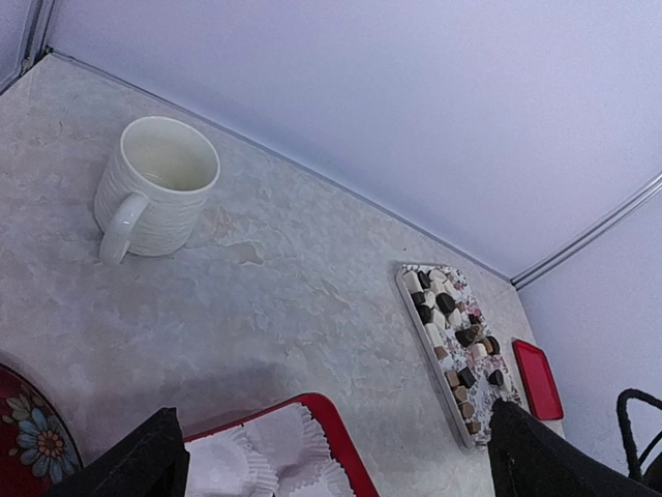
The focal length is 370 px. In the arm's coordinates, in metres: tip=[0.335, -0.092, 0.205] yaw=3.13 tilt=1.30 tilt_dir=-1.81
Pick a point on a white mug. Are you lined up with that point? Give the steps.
White mug: pixel (152, 222)
Spot straight below the gripper: (163, 476)
Gap right in the picture ≈ -0.066 m
Gap up in the picture ≈ 0.173 m
Picture right, in the arm's axes = (cos(yaw), sin(yaw)) = (cos(3.13), sin(3.13)) = (-1.000, 0.012)
Picture up, in the arm's axes = (-sin(yaw), cos(yaw)) = (-0.012, -1.000)
Move = gap right × picture right + gap up × picture up = -0.066 × (-1.000, 0.012) + 0.173 × (-0.012, -1.000) = (0.064, -0.174) m
New position = tip + move = (0.335, -0.092) + (0.064, -0.174) = (0.399, -0.266) m
Distance to move = √(0.064² + (-0.174)²) = 0.185 m
Lined up (within 0.02 m)? 0.185 ≥ 0.02, so no
